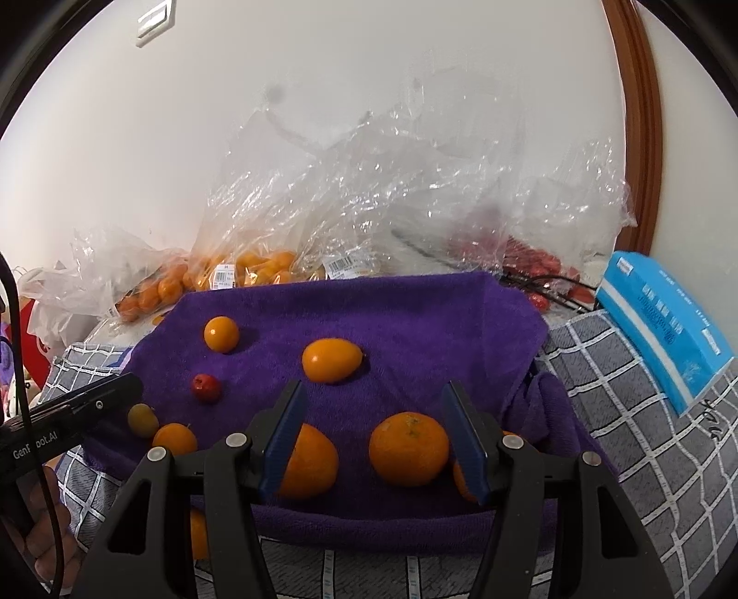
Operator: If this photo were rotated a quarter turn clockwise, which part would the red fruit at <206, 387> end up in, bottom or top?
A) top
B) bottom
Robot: A
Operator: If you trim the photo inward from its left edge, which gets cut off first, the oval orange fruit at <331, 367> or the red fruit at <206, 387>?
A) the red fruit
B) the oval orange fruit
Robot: A
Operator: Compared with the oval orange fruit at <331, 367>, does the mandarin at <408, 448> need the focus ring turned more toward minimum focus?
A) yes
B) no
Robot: A
